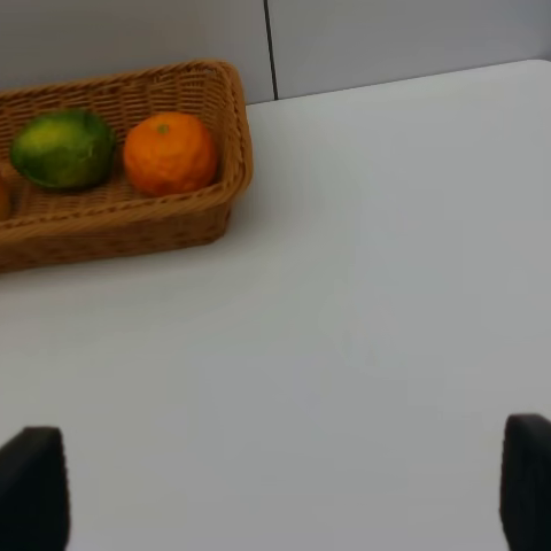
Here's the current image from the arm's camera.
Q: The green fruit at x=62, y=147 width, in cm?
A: 8.4 centimetres
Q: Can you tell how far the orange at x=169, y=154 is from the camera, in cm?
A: 56.0 centimetres
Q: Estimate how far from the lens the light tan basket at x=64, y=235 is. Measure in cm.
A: 51.3 centimetres
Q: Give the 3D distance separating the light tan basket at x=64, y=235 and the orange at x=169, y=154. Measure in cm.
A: 10.9 centimetres
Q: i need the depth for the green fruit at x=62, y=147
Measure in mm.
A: 564 millimetres
